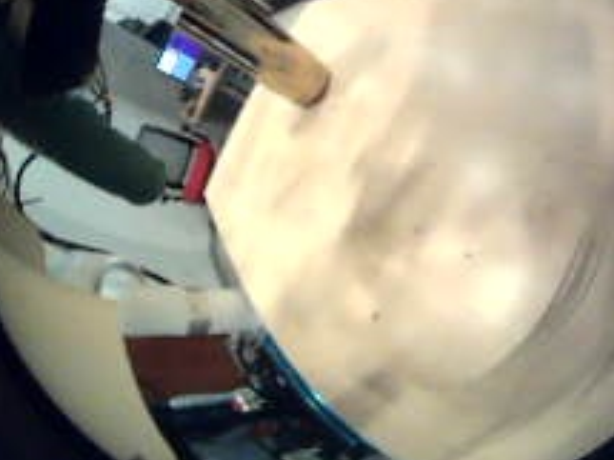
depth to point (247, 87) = 125.1 centimetres
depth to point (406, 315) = 22.5 centimetres
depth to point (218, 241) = 221.1 centimetres
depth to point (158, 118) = 189.0 centimetres
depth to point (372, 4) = 26.3 centimetres
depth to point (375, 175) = 25.9 centimetres
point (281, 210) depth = 39.3 centimetres
